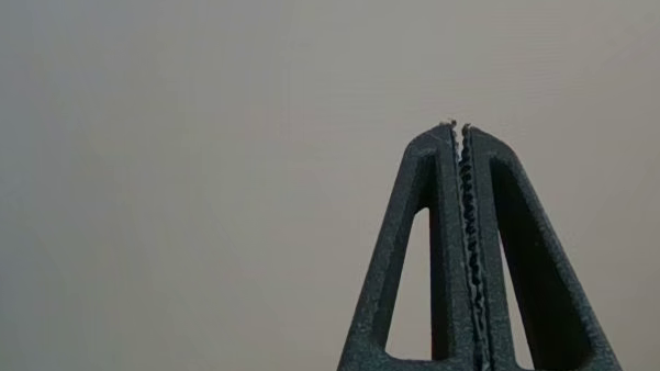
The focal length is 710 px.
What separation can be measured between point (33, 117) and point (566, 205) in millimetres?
455

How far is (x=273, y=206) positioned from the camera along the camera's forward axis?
626 mm

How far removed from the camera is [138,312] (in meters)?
0.705

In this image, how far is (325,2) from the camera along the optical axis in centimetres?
50.9

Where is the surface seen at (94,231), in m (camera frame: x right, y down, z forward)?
(-0.209, 0.041, 0.642)

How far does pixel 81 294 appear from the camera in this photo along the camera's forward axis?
69.2cm

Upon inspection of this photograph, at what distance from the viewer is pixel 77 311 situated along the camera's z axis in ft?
2.311

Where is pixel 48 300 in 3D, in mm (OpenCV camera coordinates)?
(-270, 111, 696)

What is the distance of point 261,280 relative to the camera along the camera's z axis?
26.84 inches

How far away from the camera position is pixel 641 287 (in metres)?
0.689

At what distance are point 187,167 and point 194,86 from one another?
0.259 ft

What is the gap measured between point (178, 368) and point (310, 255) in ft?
0.712

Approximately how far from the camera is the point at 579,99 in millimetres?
554

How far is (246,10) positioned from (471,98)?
0.187 meters

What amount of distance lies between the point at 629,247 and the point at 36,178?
54.0 cm

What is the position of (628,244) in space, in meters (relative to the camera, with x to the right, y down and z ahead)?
(0.286, 0.057, 0.652)

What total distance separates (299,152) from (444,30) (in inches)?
6.20

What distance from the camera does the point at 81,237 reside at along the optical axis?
2.124 ft
